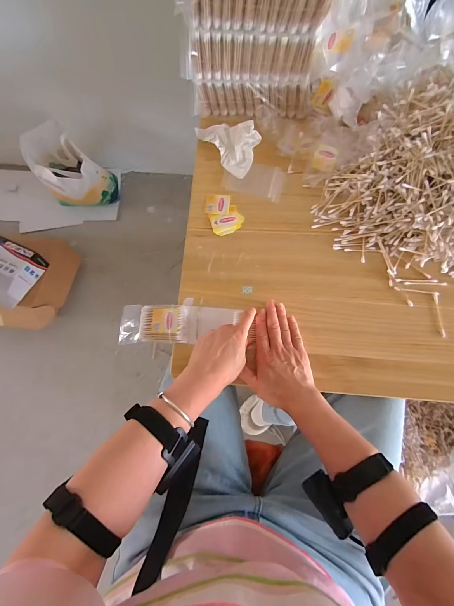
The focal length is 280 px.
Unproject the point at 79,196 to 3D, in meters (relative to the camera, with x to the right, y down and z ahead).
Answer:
(-0.574, -0.414, 1.082)

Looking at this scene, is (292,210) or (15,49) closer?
(292,210)

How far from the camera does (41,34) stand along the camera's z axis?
6.105 ft

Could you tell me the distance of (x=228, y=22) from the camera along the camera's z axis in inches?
16.72

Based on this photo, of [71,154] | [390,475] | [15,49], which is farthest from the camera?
[15,49]

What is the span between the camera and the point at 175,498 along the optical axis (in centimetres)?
37.4

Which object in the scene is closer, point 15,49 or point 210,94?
point 210,94

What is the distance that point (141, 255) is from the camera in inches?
47.09

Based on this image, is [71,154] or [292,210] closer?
[292,210]

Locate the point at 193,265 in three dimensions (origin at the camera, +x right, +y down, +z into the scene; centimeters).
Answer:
(-6.1, -6.8, 50.3)

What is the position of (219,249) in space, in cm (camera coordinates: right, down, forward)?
(-1.5, -9.8, 51.4)

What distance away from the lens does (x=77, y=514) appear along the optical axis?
24.3 centimetres

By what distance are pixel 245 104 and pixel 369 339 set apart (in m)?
0.515

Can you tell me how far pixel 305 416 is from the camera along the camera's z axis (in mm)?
386

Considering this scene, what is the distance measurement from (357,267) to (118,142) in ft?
3.917

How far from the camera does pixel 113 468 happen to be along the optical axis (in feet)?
0.890

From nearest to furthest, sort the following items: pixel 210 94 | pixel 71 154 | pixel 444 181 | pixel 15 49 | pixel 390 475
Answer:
1. pixel 390 475
2. pixel 444 181
3. pixel 210 94
4. pixel 71 154
5. pixel 15 49

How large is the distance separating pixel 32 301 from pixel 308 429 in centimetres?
112.4

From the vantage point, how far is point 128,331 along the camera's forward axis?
489 millimetres

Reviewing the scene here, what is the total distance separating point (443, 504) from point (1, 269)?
1.572 meters

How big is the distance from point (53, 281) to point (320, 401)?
112.0 cm

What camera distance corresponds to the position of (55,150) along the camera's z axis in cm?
111.7

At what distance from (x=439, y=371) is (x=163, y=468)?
0.460m
